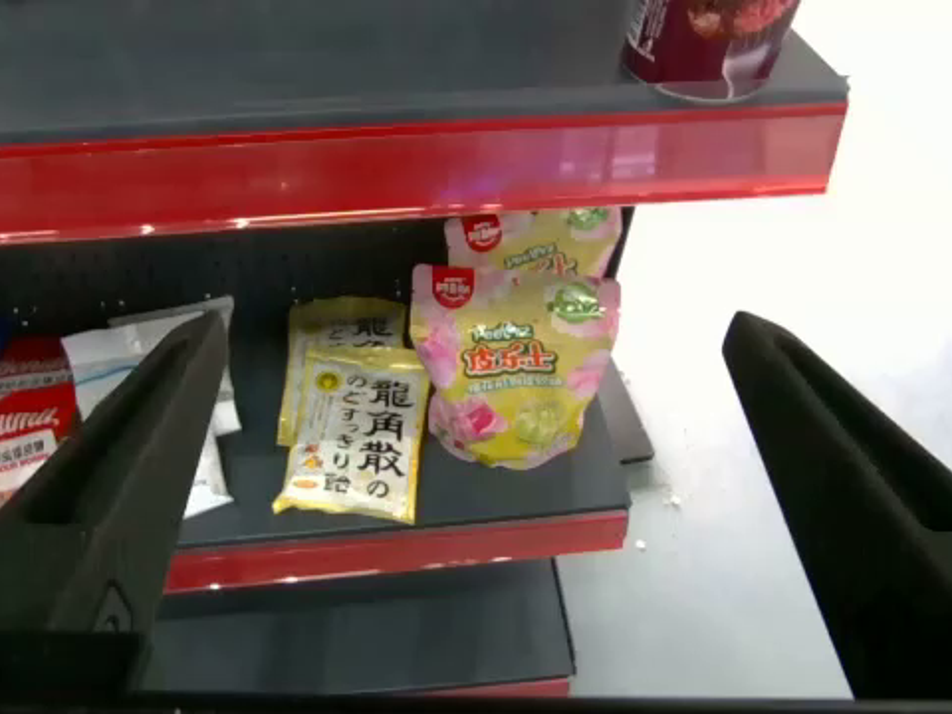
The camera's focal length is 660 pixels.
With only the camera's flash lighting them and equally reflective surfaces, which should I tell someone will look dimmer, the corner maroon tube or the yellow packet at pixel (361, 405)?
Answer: The yellow packet
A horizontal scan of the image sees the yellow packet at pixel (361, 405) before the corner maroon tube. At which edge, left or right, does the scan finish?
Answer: Right
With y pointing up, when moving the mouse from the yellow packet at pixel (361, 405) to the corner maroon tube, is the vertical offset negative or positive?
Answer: Positive
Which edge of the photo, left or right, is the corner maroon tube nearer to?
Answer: Right
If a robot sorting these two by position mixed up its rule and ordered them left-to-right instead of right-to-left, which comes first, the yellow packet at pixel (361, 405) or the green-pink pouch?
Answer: The yellow packet
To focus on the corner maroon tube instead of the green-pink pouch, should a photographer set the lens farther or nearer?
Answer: Nearer
